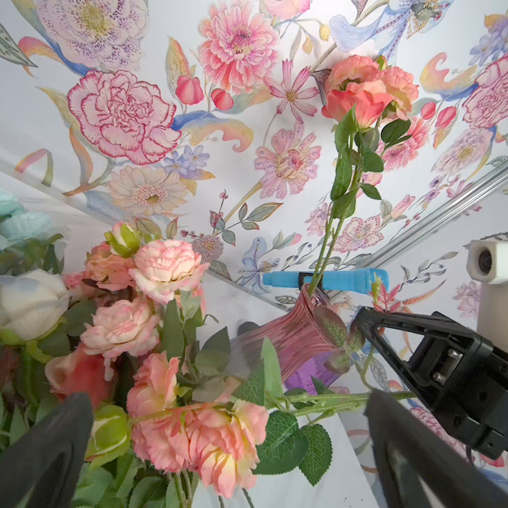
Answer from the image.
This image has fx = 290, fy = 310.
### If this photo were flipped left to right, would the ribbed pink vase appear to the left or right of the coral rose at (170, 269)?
left

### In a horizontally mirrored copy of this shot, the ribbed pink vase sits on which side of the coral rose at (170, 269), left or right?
left

